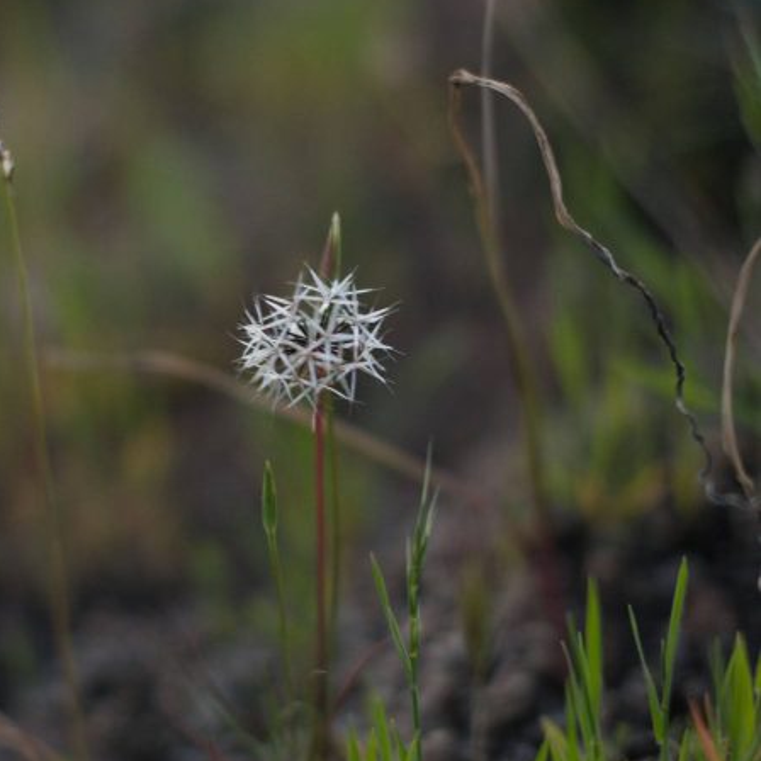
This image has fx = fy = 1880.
For the dried seed head at 313,342, the width is 3 centimetres.
The dried seed head at 313,342 lies at roughly 32 centimetres from the camera.
Straight-line distance, the dried seed head at 313,342 to the dry curved stem at 600,252: 5 centimetres.
